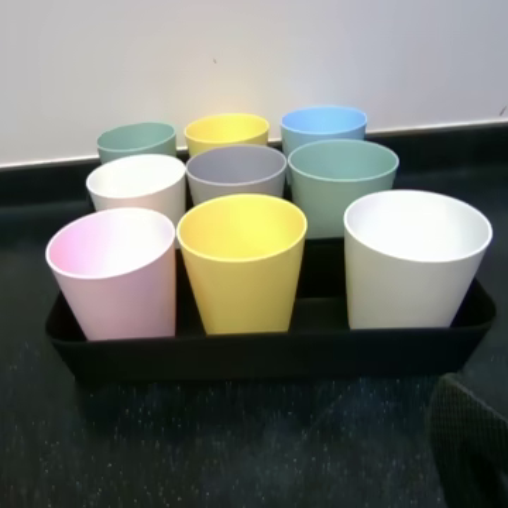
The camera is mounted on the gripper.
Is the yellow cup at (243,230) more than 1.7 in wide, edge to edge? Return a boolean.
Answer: true
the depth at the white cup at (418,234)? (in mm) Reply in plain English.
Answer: The camera is separated from the white cup at (418,234) by 275 mm.
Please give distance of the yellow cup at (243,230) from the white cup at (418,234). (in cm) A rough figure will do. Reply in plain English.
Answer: A straight line from the yellow cup at (243,230) to the white cup at (418,234) would be 11 cm long.
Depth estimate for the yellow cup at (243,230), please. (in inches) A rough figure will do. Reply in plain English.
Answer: In this image, the depth of the yellow cup at (243,230) is roughly 12 in.
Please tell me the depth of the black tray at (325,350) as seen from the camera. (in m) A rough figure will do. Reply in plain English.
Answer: The distance from the camera to the black tray at (325,350) is 0.27 m.
